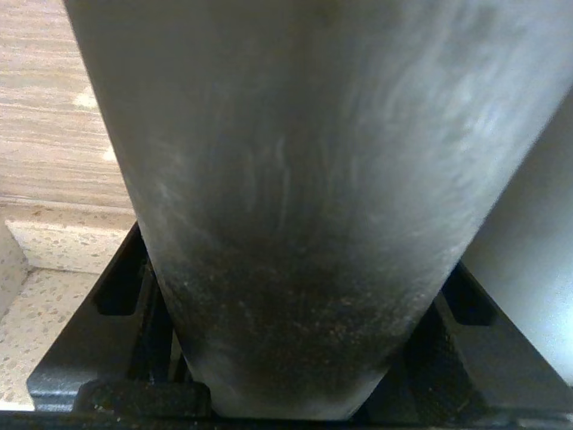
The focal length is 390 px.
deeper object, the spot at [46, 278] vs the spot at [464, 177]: The spot at [46, 278].
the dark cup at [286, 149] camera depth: 2 inches.
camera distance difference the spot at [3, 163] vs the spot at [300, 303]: 5 inches.
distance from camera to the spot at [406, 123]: 2 inches.
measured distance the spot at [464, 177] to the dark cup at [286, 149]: 1 inch.
